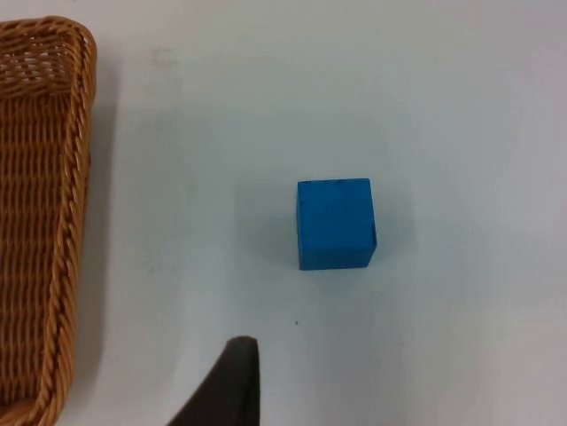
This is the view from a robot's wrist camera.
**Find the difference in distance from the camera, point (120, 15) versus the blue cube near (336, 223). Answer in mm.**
138 millimetres

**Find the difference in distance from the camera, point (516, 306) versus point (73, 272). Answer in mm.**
55 millimetres

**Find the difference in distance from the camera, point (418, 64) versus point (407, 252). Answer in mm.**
67 millimetres

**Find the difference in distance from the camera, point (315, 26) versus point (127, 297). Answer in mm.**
95 millimetres

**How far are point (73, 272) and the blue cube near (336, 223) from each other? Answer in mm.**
164 millimetres

